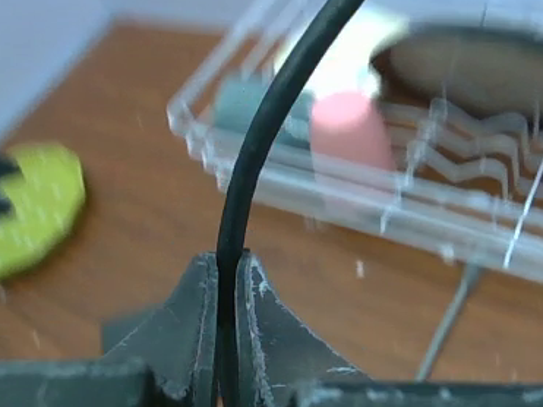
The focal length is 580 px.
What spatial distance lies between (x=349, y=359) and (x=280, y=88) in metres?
0.398

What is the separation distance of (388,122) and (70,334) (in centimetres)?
39.5

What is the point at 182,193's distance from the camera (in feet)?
2.125

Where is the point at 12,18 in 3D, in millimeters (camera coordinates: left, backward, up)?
(383, -820, 274)

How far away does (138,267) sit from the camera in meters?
0.597

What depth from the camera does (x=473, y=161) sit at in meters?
0.563

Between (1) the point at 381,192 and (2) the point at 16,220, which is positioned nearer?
(1) the point at 381,192

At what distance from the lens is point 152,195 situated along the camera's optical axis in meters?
0.657

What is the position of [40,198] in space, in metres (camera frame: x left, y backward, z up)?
(0.283, -0.687, 0.006)

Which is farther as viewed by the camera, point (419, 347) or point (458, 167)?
point (458, 167)

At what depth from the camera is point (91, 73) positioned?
0.848 meters

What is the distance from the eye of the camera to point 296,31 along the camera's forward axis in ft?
2.572

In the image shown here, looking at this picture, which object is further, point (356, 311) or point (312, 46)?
point (356, 311)

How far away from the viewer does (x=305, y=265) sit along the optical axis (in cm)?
55.1

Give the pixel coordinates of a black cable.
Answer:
(255, 142)

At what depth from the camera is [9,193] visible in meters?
0.706

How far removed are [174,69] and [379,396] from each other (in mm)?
808

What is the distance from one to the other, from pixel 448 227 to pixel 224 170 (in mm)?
244
